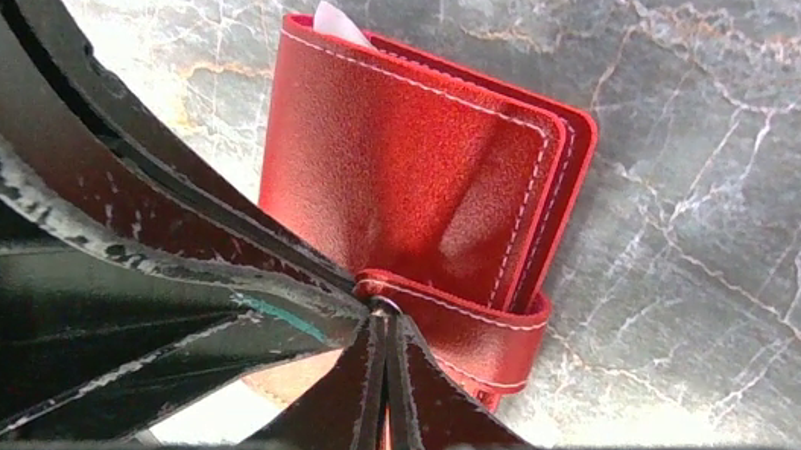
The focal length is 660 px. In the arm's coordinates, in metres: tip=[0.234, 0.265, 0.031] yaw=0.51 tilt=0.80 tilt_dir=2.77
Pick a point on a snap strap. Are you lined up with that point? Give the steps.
Snap strap: at (464, 332)
Where the gripper would land if lowered vertically: (439, 297)
Error right in the image ≈ 0.016 m
Error up in the image ≈ 0.000 m
Image right, in the arm's axes = (cos(yaw), sin(yaw)) = (cos(0.51), sin(0.51)) = (0.873, 0.488)
Image up, in the arm's axes = (-sin(yaw), cos(yaw)) = (-0.488, 0.873)
Move = error right * image right + error up * image up = 0.016 * (0.873, 0.488) + 0.000 * (-0.488, 0.873) = (0.014, 0.008) m
New position = tip + move = (0.234, 0.265) + (0.014, 0.008) = (0.248, 0.273) m
Length of the move = sqrt(0.014^2 + 0.008^2) = 0.016 m
Lined up (within 0.02 m)? 0.016 < 0.02, so yes
